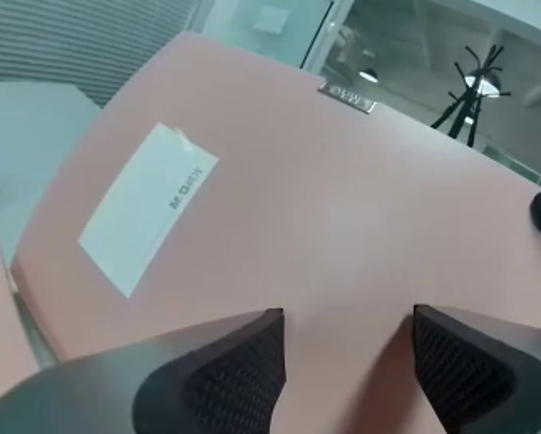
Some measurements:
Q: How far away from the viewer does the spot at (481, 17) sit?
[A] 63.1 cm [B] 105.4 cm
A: [B]
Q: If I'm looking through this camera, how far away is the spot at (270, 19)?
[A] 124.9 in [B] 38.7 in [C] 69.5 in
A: [C]
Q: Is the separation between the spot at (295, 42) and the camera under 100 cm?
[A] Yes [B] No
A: [B]
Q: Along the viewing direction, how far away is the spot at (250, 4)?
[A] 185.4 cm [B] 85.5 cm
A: [A]
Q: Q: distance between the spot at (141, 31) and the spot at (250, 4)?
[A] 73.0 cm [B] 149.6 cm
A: [B]
